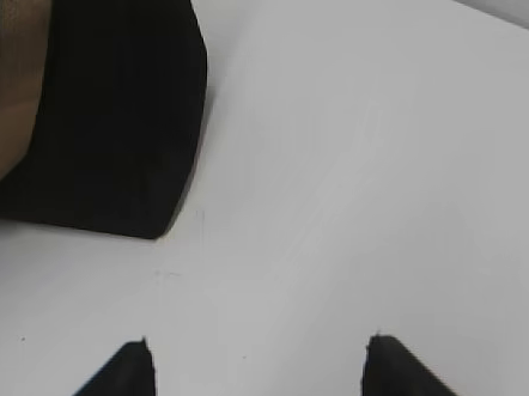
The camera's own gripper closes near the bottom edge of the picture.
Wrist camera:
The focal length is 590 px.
**how far to the bag seen at (52, 113) from gripper tips in each direction
a: right 4.8 in, up 0.4 in and forward 10.6 in
b: left 4.8 in, up 0.4 in and forward 10.6 in**
b

